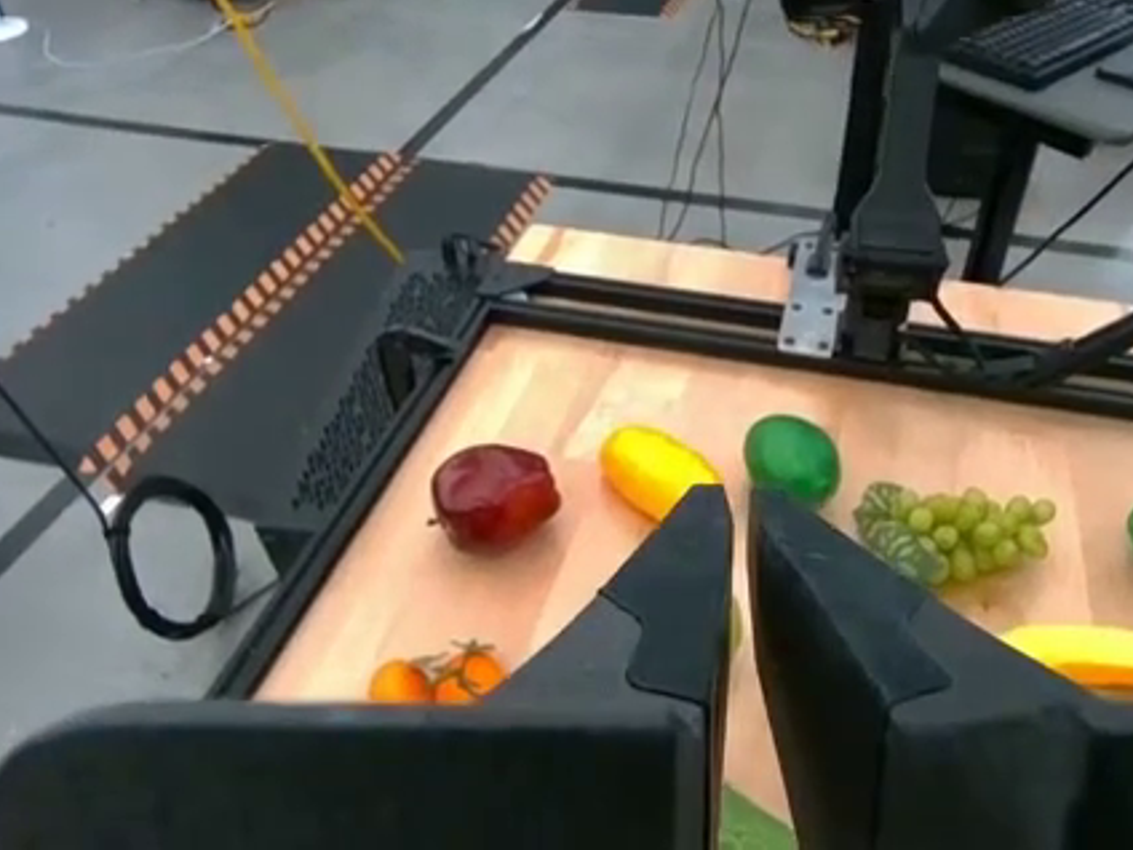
grip width for the dark-red fruit @ (495, 490) = 3 inches
